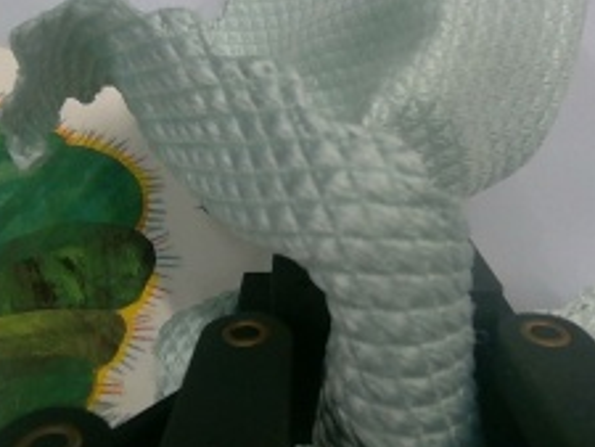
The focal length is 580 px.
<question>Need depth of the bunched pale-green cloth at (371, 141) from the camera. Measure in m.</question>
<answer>Depth: 0.068 metres.</answer>
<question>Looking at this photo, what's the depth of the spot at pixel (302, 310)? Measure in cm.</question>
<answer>That's 7.9 centimetres.</answer>
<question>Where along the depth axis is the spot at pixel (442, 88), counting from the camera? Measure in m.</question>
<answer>Somewhere near 0.088 metres.</answer>
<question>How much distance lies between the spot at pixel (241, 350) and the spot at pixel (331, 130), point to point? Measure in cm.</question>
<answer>2.8 centimetres or so.</answer>
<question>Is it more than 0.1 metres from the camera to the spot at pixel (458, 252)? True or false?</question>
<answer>False</answer>
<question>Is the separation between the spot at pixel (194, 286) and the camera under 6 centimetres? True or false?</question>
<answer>False</answer>
